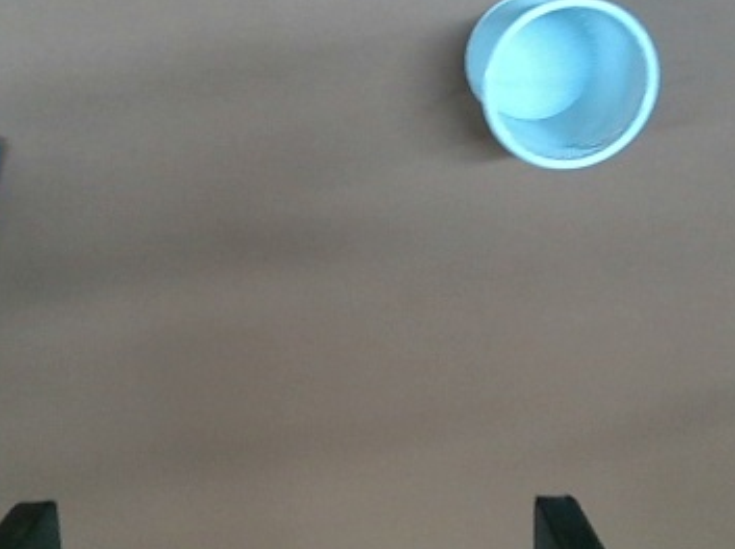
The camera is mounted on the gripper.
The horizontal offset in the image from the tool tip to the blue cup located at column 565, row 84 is 14.8 centimeters to the right.
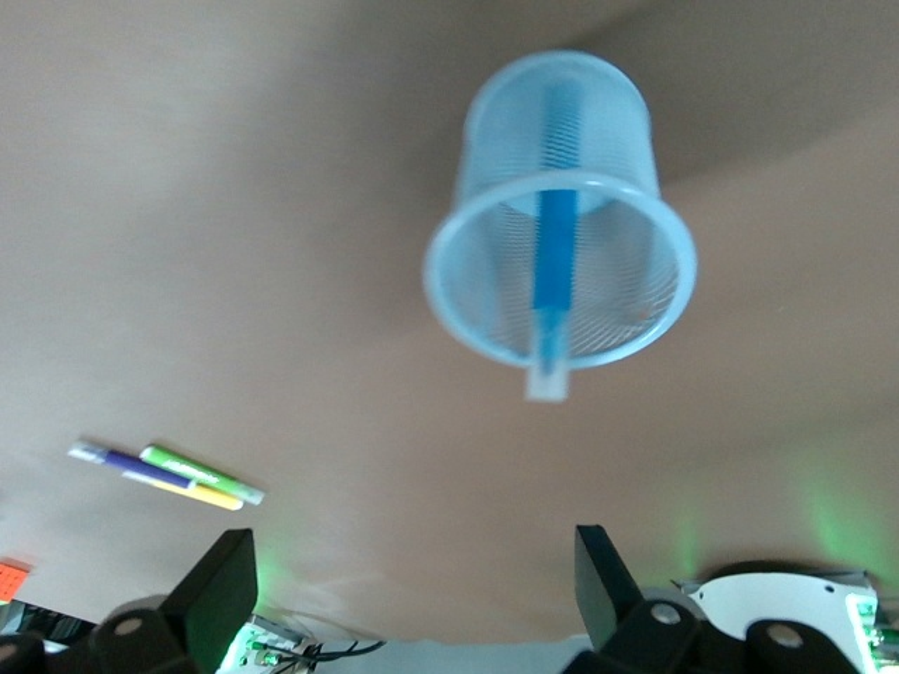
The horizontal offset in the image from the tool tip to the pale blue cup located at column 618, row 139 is 6.6 centimeters to the right.
